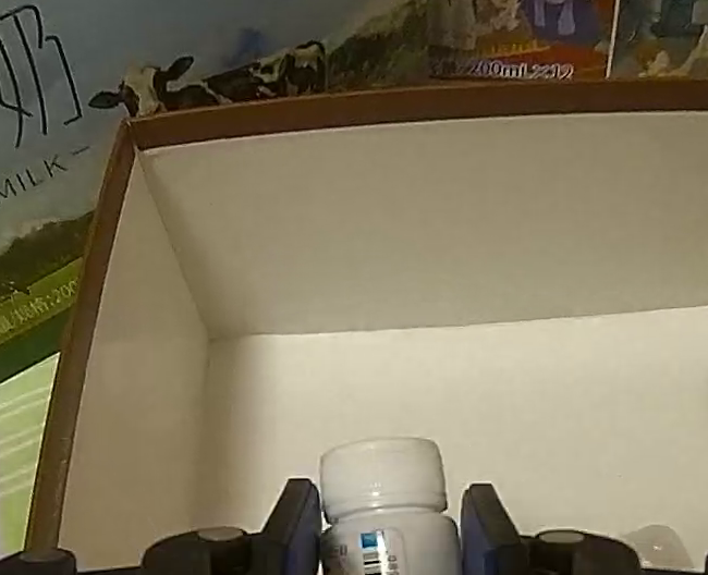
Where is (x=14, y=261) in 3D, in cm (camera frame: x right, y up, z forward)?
(-12.8, 1.0, 28.9)

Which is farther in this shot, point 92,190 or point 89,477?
point 92,190

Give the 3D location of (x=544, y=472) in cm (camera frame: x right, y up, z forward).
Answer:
(6.7, -6.6, 28.0)

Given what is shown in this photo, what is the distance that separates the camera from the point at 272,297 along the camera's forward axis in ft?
0.999

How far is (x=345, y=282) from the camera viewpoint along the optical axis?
299mm

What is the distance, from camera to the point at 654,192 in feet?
0.862

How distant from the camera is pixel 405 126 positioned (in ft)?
0.793

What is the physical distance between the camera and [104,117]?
0.883ft

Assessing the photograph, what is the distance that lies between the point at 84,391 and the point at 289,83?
0.510 ft

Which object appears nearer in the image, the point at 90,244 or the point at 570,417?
the point at 90,244

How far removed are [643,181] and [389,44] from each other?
118 millimetres

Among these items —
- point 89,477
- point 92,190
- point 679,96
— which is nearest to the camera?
point 89,477

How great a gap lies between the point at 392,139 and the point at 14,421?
195 millimetres

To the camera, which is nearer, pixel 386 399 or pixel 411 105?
pixel 411 105

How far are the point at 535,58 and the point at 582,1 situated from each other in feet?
0.130

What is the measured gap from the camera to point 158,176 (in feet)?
0.832

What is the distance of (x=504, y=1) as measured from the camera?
36.3 cm

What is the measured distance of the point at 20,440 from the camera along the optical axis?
309 mm

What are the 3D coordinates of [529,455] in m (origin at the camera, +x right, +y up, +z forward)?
(0.063, -0.060, 0.284)

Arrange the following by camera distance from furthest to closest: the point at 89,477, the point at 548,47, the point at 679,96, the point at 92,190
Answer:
the point at 548,47 > the point at 92,190 > the point at 679,96 > the point at 89,477

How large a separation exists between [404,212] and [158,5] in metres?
0.107

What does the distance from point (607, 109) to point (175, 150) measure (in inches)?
5.24

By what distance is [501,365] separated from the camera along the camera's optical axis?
30.9 centimetres
